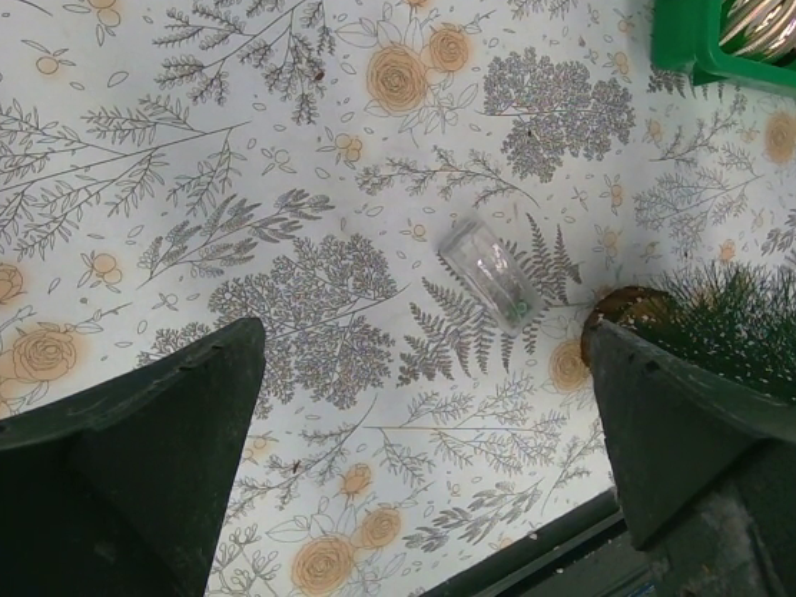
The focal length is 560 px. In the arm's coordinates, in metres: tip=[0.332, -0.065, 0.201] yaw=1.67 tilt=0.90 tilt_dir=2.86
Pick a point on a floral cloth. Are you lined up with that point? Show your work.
Floral cloth: pixel (242, 113)
Where the gripper would land, going straight down: (287, 274)
Error right in the image ≈ -0.024 m
Error up in the image ≈ 0.088 m
Image right, in the arm's axes = (cos(yaw), sin(yaw)) = (cos(1.67), sin(1.67)) = (-0.099, 0.995)
Image up, in the arm's axes = (-sin(yaw), cos(yaw)) = (-0.995, -0.099)
Move = error right × image right + error up × image up = -0.024 × (-0.099, 0.995) + 0.088 × (-0.995, -0.099) = (-0.085, -0.033) m
New position = tip + move = (0.332, -0.065) + (-0.085, -0.033) = (0.247, -0.098) m
Length of the move = √((-0.085)² + (-0.033)²) = 0.091 m
Lined up (within 0.02 m)? 0.091 ≥ 0.02, so no
